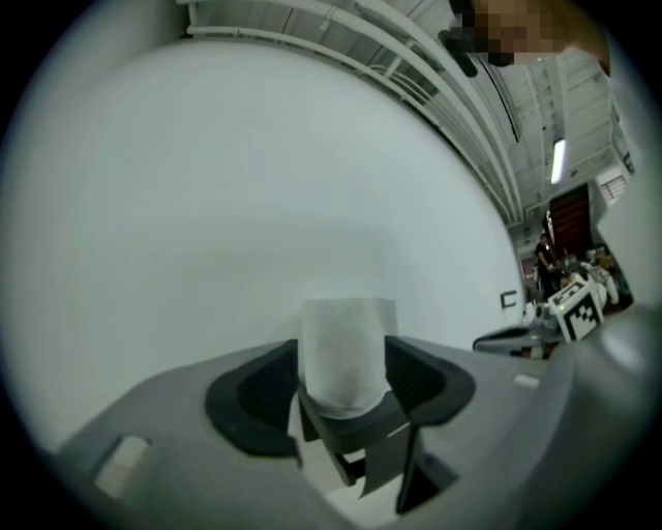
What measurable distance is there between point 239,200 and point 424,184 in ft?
1.935

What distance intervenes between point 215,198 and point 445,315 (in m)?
0.541

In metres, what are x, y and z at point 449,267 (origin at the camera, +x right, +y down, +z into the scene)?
(0.352, 0.013, 0.424)

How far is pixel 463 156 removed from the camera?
1358 mm

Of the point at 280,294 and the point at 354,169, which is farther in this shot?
the point at 354,169

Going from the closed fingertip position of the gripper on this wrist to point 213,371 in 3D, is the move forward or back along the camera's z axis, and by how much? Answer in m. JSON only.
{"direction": "back", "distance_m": 0.068}

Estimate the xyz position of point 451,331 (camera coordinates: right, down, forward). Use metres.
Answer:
(0.323, 0.192, 0.359)

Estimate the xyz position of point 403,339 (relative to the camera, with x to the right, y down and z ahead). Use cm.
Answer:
(3.9, 4.3, 8.0)

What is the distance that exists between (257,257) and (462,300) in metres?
0.592

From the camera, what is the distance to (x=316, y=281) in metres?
0.213

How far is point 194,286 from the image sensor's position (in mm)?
139

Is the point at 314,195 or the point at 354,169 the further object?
the point at 354,169

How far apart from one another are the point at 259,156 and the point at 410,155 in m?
0.587

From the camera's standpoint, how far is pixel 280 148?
0.240 metres

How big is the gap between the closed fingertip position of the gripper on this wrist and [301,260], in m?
0.128

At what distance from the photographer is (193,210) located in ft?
0.503

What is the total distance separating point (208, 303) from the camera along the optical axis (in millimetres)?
142

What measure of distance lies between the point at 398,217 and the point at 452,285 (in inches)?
10.95

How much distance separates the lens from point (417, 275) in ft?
1.086

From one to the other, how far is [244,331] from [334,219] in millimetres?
207

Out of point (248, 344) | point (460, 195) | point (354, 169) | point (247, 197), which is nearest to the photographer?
point (248, 344)

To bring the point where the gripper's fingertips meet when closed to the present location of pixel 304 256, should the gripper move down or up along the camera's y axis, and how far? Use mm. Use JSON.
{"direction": "up", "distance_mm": 64}

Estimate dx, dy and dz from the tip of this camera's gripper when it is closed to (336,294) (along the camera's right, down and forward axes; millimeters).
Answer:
(-7, -8, 113)

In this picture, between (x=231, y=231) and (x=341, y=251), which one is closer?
(x=231, y=231)

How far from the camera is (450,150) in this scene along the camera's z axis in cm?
115.2

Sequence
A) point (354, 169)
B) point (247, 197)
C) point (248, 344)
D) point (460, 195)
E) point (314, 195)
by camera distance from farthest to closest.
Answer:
point (460, 195) → point (354, 169) → point (314, 195) → point (247, 197) → point (248, 344)

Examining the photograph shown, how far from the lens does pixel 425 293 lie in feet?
1.094
